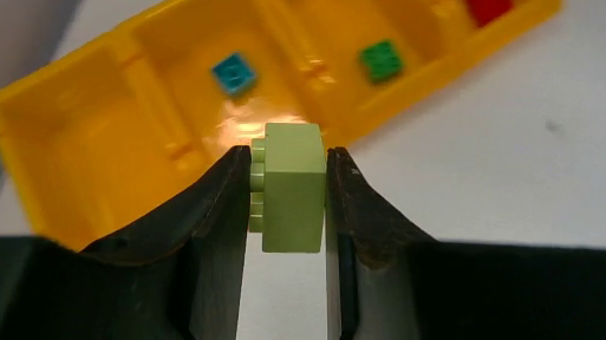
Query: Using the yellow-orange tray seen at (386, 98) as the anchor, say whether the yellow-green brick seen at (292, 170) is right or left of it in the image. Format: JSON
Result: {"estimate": "left"}
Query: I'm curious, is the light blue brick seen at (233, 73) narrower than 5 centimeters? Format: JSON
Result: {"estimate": true}
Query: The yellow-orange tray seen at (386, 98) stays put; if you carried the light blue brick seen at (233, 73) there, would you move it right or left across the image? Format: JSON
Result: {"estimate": "right"}
